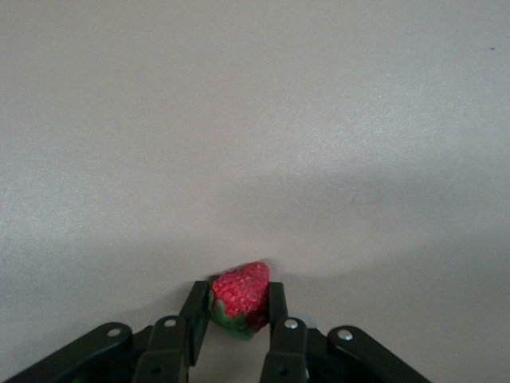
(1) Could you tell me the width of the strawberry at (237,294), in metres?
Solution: 0.027 metres
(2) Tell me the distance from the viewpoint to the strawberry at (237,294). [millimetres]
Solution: 138 millimetres
